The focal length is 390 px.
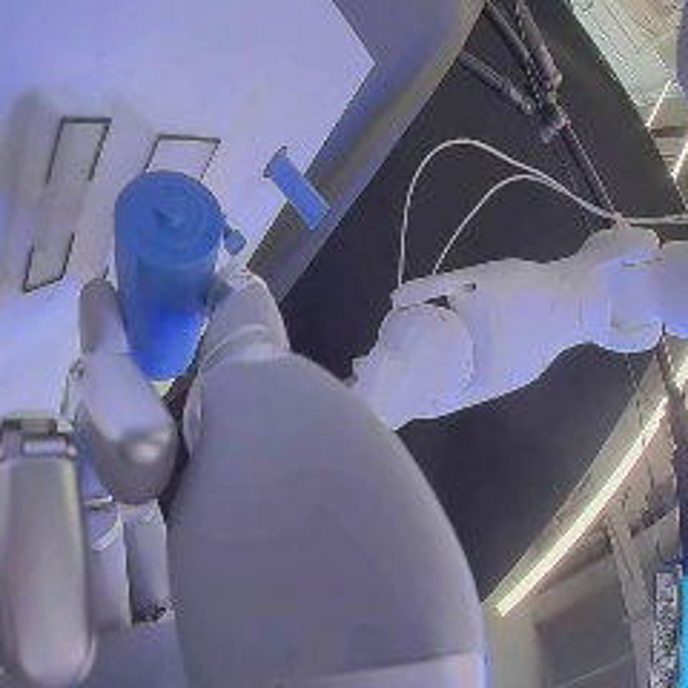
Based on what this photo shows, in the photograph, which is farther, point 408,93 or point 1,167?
point 408,93

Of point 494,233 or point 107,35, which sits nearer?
point 107,35

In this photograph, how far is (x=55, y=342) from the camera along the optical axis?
150 millimetres

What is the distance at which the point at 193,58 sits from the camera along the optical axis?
0.399 ft

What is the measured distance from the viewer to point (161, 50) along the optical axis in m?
0.10

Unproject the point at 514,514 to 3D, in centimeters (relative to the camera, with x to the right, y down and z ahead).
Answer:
(50.2, 35.8, 104.1)

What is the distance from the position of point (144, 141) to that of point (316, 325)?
0.67 meters

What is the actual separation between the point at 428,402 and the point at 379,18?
263 mm

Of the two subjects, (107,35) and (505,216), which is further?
(505,216)

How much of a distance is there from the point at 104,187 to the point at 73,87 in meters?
0.03

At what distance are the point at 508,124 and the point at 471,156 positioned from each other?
0.09 metres

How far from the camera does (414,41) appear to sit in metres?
0.35

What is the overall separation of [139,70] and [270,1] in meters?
0.07

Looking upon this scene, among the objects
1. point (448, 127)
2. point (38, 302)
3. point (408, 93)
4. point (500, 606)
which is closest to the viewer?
point (38, 302)

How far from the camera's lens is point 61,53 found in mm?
72

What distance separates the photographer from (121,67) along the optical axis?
9.4 cm

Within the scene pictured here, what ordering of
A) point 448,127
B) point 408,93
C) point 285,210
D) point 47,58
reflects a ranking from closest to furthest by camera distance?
point 47,58
point 285,210
point 408,93
point 448,127

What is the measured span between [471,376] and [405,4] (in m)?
0.27

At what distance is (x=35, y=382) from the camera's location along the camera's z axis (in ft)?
0.50

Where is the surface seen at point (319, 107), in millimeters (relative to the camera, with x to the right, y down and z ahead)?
(-9, -132, 257)

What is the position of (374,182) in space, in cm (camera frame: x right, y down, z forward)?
(6.4, -23.4, 70.5)

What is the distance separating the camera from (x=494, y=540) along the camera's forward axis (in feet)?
3.48

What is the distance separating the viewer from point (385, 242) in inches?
28.70
